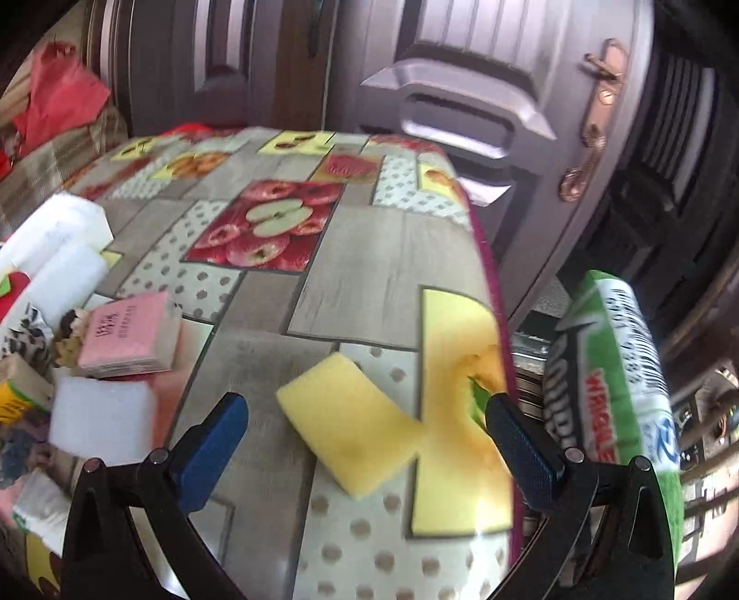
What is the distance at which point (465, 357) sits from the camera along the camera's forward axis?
6.63 inches

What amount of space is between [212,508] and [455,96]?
80.8 cm

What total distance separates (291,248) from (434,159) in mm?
302

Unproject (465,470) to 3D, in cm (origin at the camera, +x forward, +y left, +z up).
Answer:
(12.5, -5.1, -8.2)

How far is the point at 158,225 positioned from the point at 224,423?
27.5 cm

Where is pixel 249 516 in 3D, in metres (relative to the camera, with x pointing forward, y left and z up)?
(0.103, 0.057, -0.099)

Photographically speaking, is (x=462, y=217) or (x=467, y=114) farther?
(x=467, y=114)

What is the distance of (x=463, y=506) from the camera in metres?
0.112

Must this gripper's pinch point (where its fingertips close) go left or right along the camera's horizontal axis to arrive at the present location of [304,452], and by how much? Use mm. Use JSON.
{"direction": "left", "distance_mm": 32}

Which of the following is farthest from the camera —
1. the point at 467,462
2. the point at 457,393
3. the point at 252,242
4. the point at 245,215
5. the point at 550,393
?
the point at 550,393

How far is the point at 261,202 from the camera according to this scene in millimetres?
275

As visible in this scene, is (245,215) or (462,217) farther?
(462,217)

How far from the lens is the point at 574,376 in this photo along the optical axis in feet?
0.949

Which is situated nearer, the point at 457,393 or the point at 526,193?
the point at 457,393

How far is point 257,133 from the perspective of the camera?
0.436 meters

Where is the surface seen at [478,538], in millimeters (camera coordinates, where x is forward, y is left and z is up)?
(100, -56, -113)

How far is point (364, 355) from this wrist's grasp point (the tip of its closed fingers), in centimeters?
3.8

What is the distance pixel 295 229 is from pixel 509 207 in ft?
2.303

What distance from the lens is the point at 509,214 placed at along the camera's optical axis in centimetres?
72.2

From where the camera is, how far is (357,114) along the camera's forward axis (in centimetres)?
60.7

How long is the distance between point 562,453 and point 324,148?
465 mm

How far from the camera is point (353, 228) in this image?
0.247 metres

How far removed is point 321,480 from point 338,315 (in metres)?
0.103

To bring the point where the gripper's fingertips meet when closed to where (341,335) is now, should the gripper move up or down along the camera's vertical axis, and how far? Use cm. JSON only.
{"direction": "up", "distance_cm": 2.3}

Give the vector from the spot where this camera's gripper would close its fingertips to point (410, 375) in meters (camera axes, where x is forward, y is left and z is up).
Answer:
(0.029, -0.024, 0.001)

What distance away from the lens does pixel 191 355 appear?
0.158m

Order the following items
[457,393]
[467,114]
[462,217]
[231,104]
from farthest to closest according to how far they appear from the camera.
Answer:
[231,104] > [467,114] > [462,217] > [457,393]
